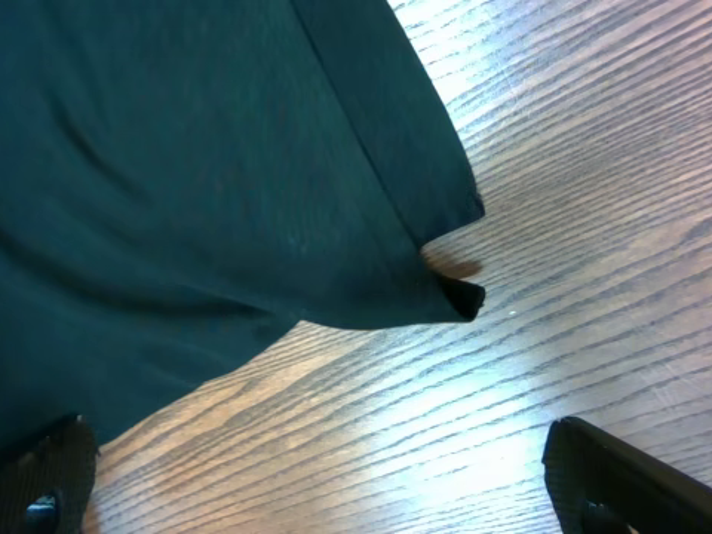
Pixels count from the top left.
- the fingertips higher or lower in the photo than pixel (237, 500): higher
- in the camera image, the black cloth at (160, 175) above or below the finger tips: above
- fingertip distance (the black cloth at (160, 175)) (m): 0.204
